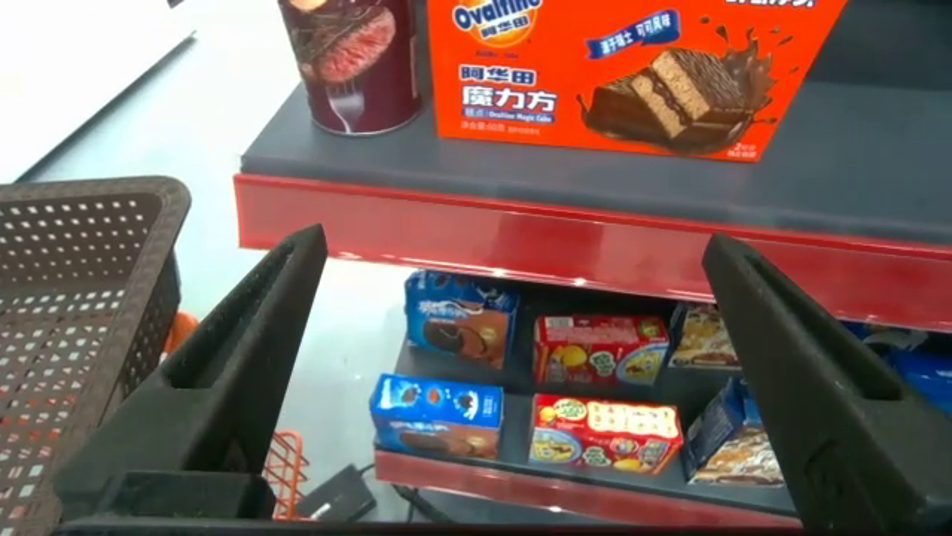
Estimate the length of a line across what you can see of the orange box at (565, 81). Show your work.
True size ≈ 16.9 cm
Edge pixels: (435, 81), (801, 81)
Size in the image = 801 - 435 = 366 px
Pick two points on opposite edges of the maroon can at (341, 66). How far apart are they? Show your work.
True size ≈ 6.0 cm
Edge pixels: (299, 69), (414, 62)
Size in the image = √((414 - 299)² + (69 - 62)²) = 115 px
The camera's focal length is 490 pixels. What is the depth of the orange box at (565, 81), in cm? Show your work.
Distance = focal length · true size / size in the image = 490 · 16.9 / 366 = 22.6 cm
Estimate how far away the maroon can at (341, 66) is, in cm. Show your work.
Distance = focal length · true size / size in the image = 490 · 6.0 / 115 = 25.6 cm
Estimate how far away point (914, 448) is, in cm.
6.9
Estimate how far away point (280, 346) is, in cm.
10.1
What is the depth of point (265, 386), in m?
0.094
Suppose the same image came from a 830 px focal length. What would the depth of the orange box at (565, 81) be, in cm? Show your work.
Distance = focal length · true size / size in the image = 830 · 16.9 / 366 = 38.3 cm
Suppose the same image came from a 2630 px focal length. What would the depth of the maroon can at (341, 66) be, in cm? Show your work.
Distance = focal length · true size / size in the image = 2630 · 6.0 / 115 = 137.2 cm
